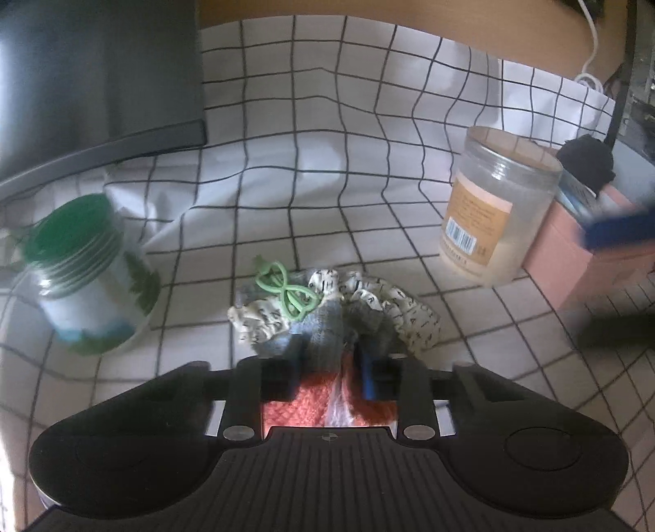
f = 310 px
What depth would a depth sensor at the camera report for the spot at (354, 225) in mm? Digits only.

265

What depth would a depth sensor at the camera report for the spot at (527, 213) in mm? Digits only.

173

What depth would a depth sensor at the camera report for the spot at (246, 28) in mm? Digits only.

227

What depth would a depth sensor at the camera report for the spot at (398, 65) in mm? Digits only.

282

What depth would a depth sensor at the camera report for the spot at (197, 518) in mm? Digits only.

36

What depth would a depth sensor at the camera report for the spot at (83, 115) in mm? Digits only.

168

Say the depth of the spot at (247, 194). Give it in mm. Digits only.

281

